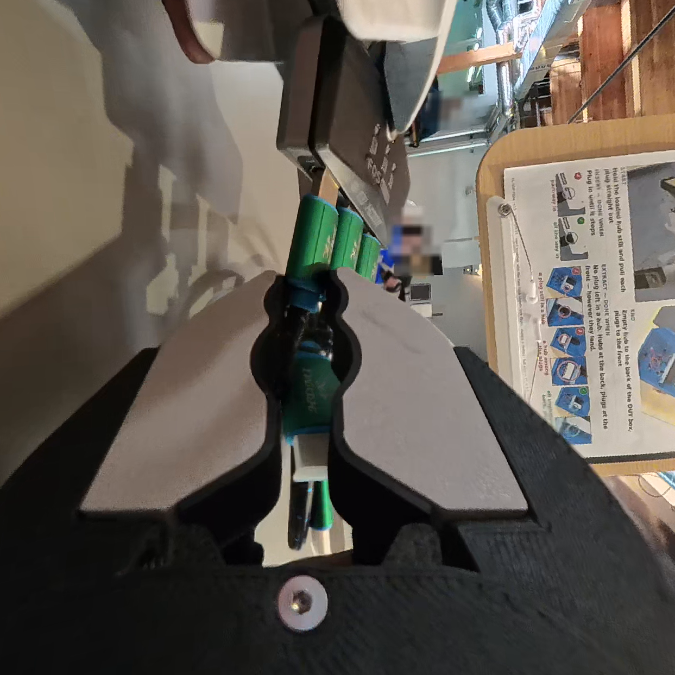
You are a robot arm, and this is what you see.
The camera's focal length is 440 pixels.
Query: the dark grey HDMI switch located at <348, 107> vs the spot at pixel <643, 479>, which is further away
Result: The spot at pixel <643, 479>.
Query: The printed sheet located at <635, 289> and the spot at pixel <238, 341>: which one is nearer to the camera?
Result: The spot at pixel <238, 341>.
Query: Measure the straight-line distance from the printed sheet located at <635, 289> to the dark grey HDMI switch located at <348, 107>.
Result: About 16.1 in.
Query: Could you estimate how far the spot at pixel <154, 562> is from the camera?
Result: About 2.5 in.
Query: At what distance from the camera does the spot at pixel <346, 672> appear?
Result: About 1.9 in.
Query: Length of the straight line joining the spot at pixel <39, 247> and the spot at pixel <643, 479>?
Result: About 191.9 in.
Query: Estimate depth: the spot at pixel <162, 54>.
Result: About 6.0 in.
